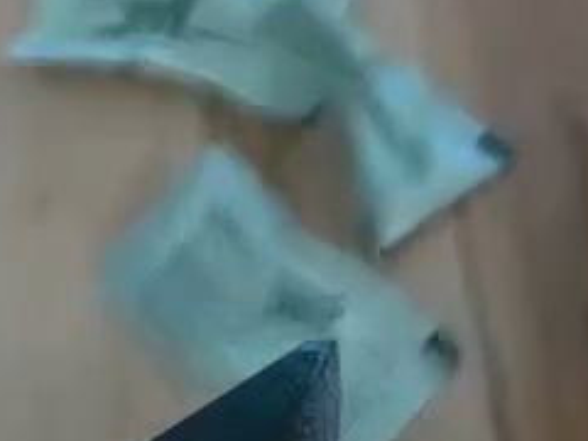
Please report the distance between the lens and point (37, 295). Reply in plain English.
Relative to the camera, point (37, 295) sits at a depth of 15.4 cm.

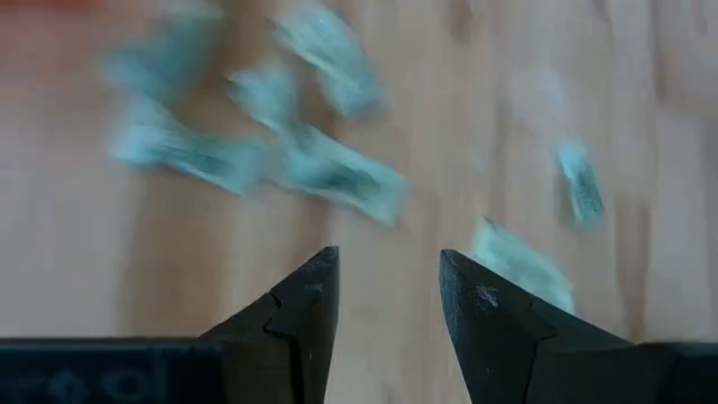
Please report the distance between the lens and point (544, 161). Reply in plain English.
Relative to the camera, point (544, 161) sits at a depth of 22.2 cm.

